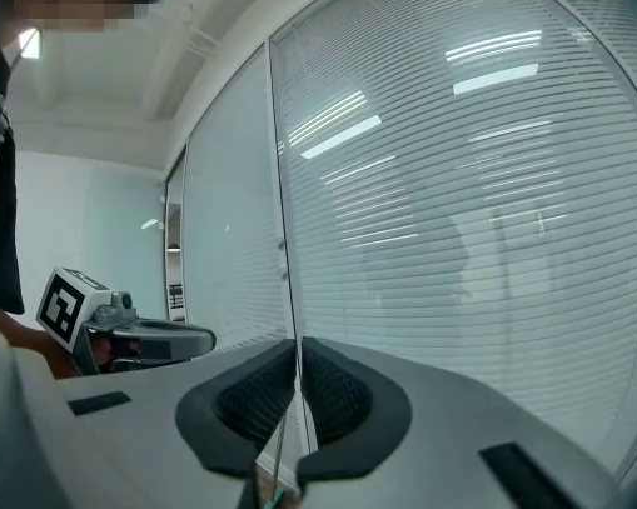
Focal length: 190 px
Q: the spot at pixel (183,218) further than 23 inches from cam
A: Yes
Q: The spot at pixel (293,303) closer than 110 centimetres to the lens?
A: Yes
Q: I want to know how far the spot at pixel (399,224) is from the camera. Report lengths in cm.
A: 41.4 centimetres
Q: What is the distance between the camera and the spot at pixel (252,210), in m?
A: 0.723 metres
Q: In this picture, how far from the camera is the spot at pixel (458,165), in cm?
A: 33.0 centimetres
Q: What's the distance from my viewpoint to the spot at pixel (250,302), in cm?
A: 73.1 centimetres
